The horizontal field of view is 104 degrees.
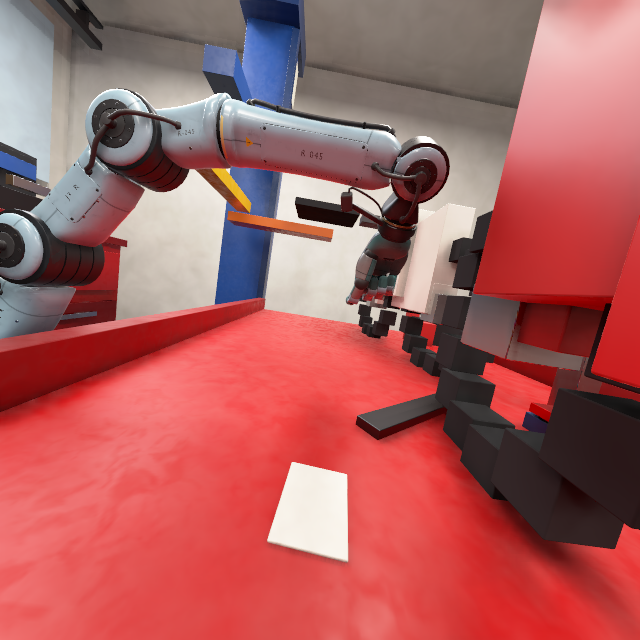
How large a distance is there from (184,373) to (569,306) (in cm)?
61.2

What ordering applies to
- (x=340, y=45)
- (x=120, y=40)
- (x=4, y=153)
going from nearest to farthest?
(x=4, y=153) → (x=340, y=45) → (x=120, y=40)

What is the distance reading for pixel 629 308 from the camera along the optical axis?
0.123 metres

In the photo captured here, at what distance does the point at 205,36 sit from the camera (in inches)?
133.95

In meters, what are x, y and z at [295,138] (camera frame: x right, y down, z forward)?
(-0.034, -0.255, 0.348)

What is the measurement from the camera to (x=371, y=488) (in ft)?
0.952

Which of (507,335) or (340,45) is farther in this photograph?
(340,45)

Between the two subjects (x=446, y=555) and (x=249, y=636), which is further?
(x=446, y=555)

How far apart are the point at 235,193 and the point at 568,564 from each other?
215.8 centimetres

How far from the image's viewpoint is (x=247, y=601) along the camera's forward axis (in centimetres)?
17.0

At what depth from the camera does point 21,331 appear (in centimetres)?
42.4

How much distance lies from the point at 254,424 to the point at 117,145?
1.459 feet

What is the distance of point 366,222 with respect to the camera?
4.210 feet

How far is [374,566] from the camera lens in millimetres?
206

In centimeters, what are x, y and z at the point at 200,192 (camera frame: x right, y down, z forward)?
(-181.8, -193.9, 376.5)

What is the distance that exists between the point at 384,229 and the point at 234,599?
45.2cm

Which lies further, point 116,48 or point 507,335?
point 116,48

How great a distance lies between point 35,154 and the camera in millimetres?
3225

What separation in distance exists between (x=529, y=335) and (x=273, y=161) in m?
0.417

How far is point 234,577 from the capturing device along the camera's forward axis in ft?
0.599

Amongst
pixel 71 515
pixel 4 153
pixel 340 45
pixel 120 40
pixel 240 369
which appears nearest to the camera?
pixel 71 515

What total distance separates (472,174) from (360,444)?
477.2cm

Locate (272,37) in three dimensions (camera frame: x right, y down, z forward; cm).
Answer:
(-41.9, -248.9, 218.1)
